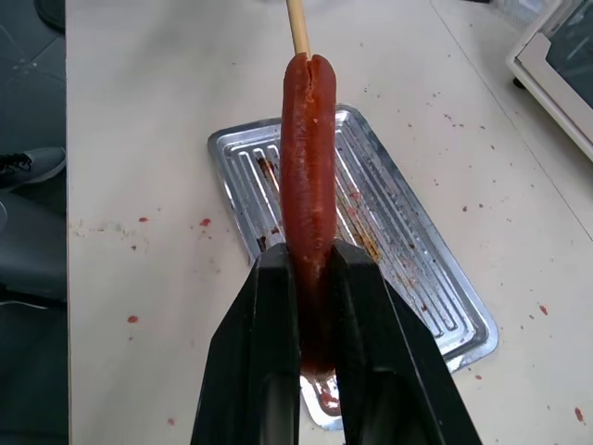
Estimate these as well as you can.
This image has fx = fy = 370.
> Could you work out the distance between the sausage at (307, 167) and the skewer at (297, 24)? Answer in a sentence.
The sausage at (307, 167) and the skewer at (297, 24) sit about 6.0 centimetres from each other.
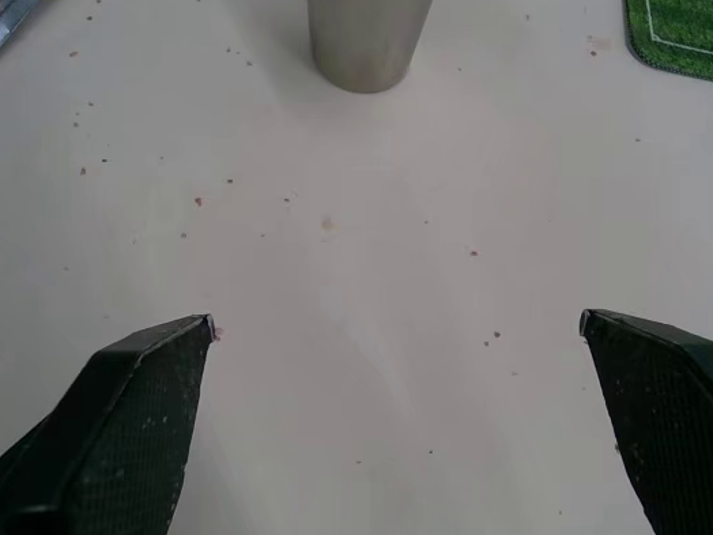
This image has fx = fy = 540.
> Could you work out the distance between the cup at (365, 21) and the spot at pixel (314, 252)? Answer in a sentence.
The cup at (365, 21) and the spot at pixel (314, 252) sit about 9.4 centimetres from each other.
